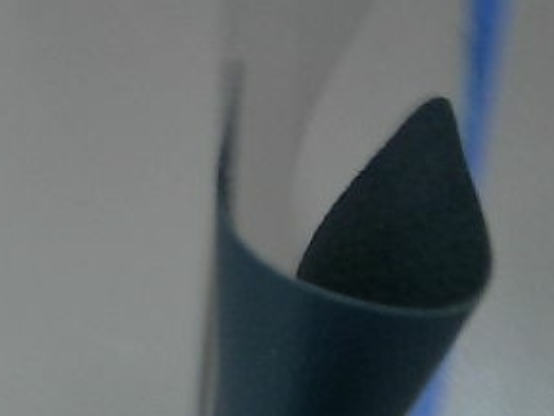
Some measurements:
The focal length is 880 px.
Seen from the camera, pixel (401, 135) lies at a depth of 0.252 m.
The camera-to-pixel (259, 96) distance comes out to 0.257 m.
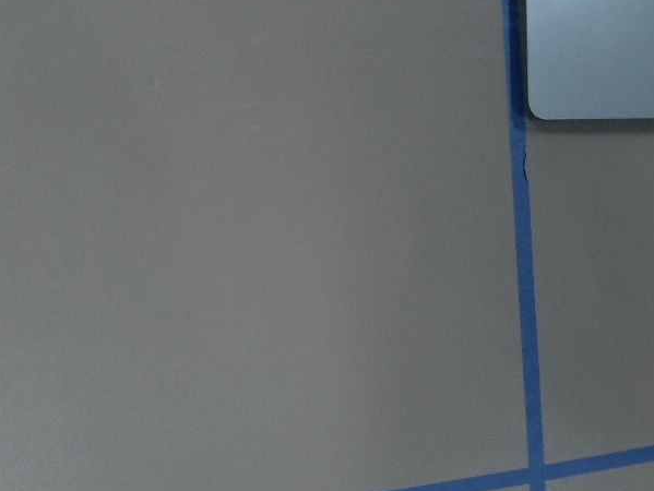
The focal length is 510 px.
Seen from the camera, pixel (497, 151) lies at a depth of 0.289 m.
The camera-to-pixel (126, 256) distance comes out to 0.264 m.
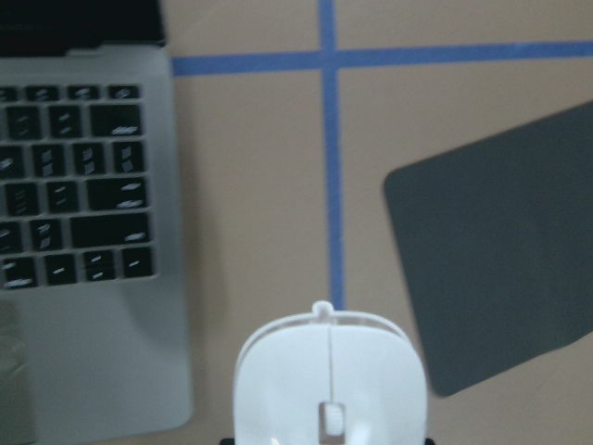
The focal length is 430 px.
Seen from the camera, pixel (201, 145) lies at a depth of 0.238 m.
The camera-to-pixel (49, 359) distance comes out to 0.233 m.
